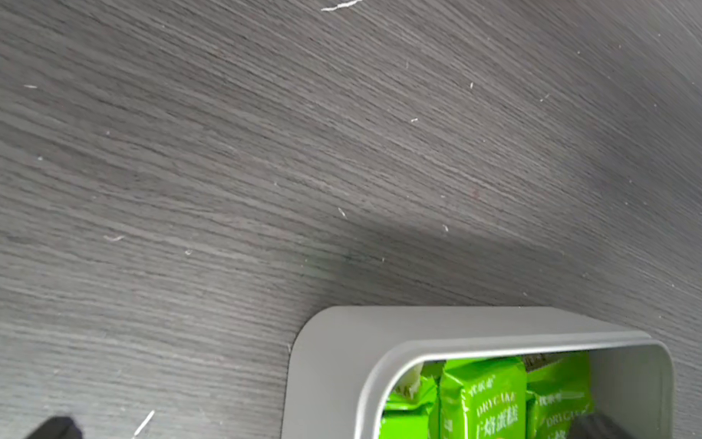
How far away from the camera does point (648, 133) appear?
0.37 metres

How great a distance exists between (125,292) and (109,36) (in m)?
0.08

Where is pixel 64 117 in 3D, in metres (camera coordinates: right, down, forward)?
(-0.096, -0.032, 0.163)

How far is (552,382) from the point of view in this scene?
0.26 metres

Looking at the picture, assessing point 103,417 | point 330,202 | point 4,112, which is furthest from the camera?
point 330,202

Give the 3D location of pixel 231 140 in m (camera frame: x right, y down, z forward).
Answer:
(-0.047, -0.030, 0.197)

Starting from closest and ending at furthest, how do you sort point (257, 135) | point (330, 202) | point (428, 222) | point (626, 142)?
point (257, 135) < point (330, 202) < point (428, 222) < point (626, 142)

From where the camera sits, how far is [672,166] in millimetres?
385

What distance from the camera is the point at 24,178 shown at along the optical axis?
158mm

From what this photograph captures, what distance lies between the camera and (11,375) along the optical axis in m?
0.16

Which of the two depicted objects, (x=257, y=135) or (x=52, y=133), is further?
(x=257, y=135)

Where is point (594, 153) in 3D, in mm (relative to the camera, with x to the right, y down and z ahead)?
(150, -40, 331)

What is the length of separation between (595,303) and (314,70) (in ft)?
0.76

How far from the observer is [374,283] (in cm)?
24.1

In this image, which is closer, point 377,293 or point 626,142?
point 377,293

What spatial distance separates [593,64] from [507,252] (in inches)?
5.20

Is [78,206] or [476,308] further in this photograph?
[476,308]

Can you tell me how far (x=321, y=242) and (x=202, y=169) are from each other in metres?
0.06

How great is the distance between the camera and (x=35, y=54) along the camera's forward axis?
0.16 meters

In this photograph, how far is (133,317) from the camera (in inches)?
7.13

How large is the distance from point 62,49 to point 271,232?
3.90 inches

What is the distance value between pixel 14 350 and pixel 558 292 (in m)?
0.28

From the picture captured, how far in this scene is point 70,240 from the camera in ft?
0.55
